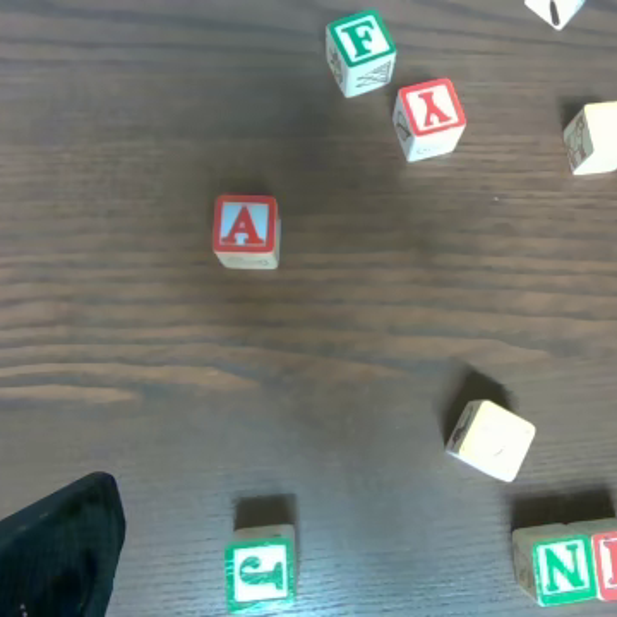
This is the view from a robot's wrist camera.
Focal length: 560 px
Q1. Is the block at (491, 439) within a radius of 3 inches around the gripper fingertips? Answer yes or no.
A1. No

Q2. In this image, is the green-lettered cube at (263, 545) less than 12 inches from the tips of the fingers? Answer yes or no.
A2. Yes

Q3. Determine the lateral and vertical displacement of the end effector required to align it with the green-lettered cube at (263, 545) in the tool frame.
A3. 2.2 inches to the left, 5.3 inches down

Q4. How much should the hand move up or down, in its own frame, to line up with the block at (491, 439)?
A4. 4.1 inches down

